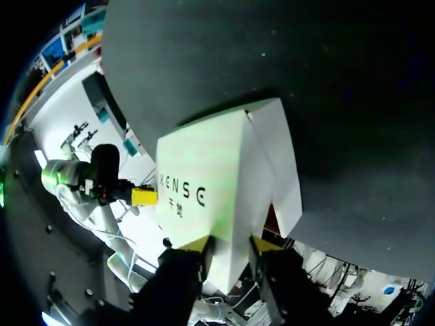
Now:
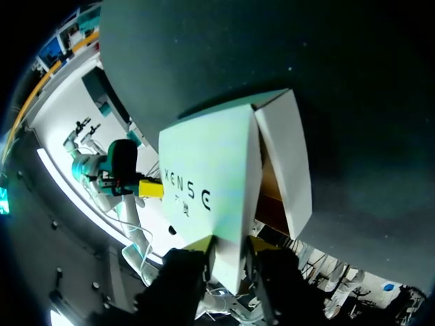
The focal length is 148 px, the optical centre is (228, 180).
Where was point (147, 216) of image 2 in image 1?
[142, 225]
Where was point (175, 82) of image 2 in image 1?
[172, 85]
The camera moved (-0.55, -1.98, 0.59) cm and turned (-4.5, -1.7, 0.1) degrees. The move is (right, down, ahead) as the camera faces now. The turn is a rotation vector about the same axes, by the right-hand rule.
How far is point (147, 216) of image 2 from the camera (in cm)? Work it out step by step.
Same point in image 1: (142, 225)
Lens distortion: too large to triangulate
Depth ≈ 275.9 cm
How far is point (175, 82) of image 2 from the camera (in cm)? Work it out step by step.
Same point in image 1: (172, 85)
Lens distortion: too large to triangulate
Depth ≈ 14.7 cm
